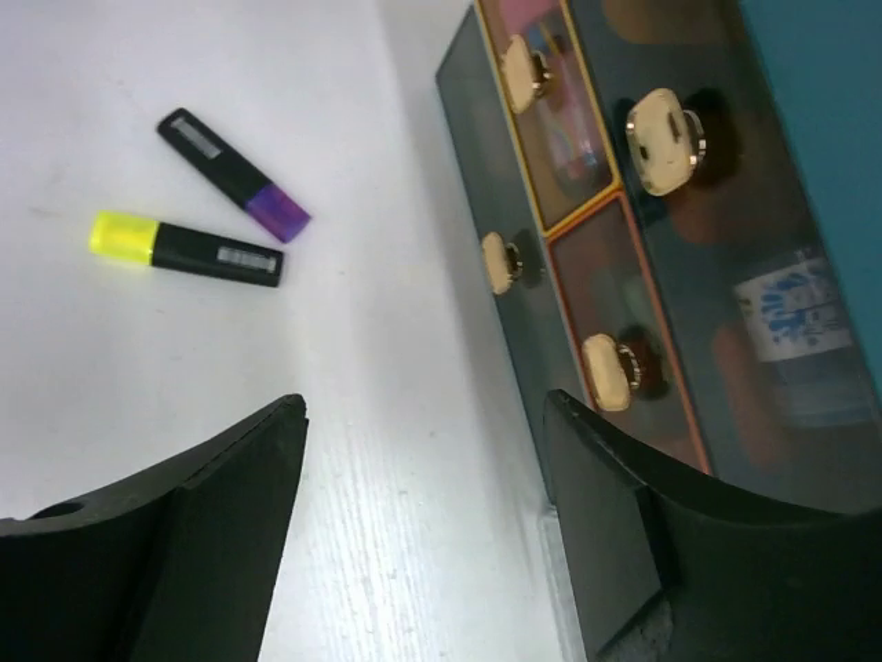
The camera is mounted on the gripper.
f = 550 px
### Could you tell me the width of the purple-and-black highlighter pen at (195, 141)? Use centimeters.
The purple-and-black highlighter pen at (195, 141): about 2.5 cm.

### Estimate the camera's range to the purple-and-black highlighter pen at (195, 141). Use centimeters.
That's 33.2 cm.

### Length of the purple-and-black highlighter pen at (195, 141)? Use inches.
I'd guess 4.2 in.

